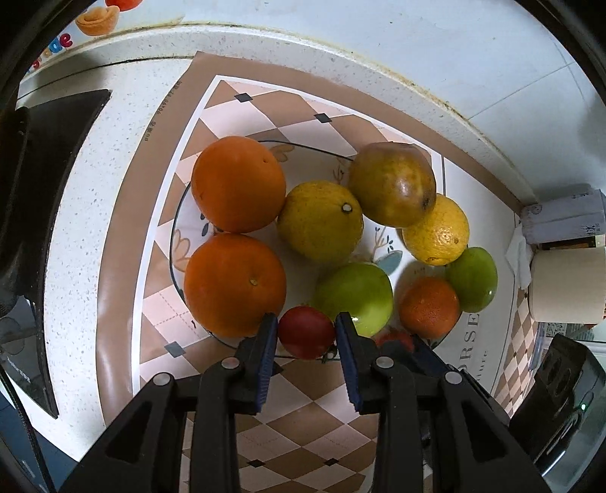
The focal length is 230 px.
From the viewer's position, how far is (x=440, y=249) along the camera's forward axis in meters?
0.157

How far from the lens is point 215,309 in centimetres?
11.4

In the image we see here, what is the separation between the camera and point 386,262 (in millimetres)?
199

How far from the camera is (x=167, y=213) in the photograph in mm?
161

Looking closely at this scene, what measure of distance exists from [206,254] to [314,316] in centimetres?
6.5

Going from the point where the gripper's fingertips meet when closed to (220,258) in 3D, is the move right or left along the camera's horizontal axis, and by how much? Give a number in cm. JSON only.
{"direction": "left", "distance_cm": 4.4}

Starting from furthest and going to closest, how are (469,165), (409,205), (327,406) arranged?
(469,165)
(327,406)
(409,205)

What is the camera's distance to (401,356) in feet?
0.417

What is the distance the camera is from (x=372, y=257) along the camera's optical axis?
19.5 centimetres

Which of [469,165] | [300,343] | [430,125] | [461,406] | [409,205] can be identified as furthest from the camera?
[469,165]

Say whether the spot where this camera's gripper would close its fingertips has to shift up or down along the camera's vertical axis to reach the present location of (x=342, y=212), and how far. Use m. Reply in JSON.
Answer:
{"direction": "up", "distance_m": 0.060}

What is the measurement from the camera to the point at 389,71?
0.180 m

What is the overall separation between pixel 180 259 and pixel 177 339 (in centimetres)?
6.9

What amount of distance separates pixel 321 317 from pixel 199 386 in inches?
2.72

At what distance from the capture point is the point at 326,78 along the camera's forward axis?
20.3 centimetres

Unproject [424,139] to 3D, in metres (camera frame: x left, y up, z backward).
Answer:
(-0.150, 0.147, -0.235)

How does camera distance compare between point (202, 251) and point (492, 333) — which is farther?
point (492, 333)

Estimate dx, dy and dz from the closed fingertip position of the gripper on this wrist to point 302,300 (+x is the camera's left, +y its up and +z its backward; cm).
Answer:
(0.1, 0.2, -4.7)

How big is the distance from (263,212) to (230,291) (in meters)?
0.047

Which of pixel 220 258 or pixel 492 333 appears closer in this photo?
pixel 220 258

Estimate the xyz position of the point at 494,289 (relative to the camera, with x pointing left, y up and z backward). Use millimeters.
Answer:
(-170, -29, -155)

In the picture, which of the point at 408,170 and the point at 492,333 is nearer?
the point at 408,170

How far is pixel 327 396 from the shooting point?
0.603 feet

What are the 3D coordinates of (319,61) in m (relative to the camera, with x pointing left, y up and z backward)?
(-0.016, 0.206, -0.180)

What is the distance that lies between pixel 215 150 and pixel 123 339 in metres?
0.168

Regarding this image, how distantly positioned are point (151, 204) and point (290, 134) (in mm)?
136

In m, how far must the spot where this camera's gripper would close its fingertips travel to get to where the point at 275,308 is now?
0.017
